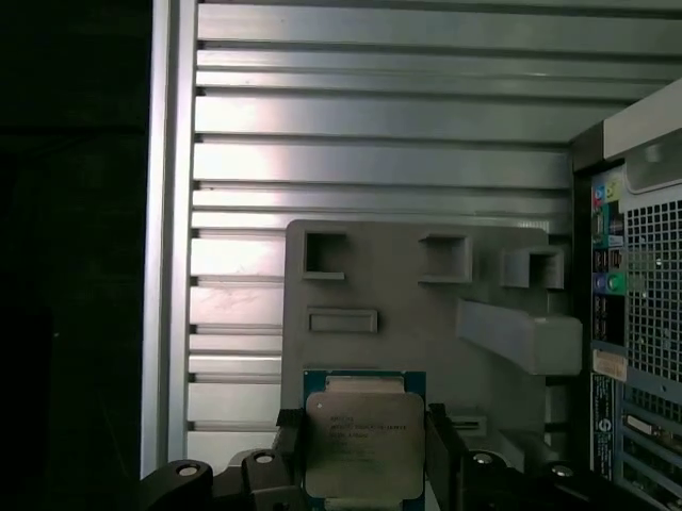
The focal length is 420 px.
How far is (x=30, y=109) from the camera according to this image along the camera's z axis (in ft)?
3.82

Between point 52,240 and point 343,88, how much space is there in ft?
3.77

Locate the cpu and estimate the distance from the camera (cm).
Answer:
(361, 435), 15.1 cm

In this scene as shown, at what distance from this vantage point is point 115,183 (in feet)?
3.86

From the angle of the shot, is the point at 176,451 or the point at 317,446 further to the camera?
the point at 176,451

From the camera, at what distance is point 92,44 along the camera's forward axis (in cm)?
116.8

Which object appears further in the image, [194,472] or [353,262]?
[353,262]

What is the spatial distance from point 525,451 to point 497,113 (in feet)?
0.90

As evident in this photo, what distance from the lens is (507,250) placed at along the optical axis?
349mm

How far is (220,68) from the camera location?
0.36 metres

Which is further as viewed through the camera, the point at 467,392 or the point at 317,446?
the point at 467,392

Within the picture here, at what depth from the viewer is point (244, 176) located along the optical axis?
0.35 meters

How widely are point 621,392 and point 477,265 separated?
138 mm

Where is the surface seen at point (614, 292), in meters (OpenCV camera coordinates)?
(0.206, 0.024, 0.313)

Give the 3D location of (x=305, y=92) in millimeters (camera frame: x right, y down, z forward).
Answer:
(-28, -142, 356)

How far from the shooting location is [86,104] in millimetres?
1165

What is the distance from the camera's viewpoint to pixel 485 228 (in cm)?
35.0

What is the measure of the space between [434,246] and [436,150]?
8.2 centimetres
